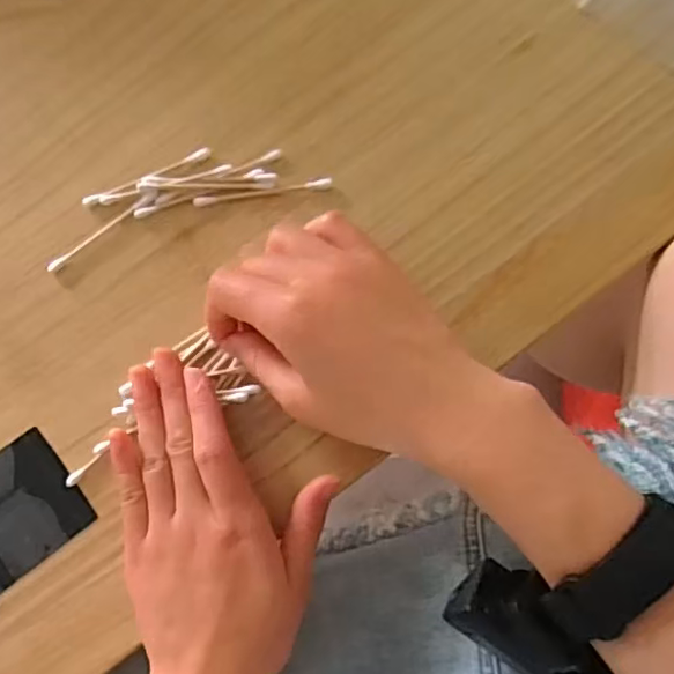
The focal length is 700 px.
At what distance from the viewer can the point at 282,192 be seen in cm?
37.6

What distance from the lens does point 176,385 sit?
1.134ft

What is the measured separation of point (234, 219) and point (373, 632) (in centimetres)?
23.0

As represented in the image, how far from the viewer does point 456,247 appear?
376 millimetres

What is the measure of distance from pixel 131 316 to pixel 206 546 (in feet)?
0.426

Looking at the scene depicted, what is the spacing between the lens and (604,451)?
14.49 inches

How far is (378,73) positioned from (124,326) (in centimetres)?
19.0

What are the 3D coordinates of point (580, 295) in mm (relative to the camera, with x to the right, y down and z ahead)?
(122, -19, 374)

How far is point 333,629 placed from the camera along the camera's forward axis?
36.3 cm

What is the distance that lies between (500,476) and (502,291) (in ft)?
0.397

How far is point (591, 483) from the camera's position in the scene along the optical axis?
279 millimetres

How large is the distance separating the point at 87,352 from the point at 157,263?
61 millimetres

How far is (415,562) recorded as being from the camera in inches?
14.54

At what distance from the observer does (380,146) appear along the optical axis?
1.253 ft

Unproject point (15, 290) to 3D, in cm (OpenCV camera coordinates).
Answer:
(-17.6, -2.4, 37.2)

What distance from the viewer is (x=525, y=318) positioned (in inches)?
14.59

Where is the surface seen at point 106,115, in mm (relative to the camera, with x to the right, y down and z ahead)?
(-129, -120, 389)

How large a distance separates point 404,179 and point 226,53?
120 millimetres
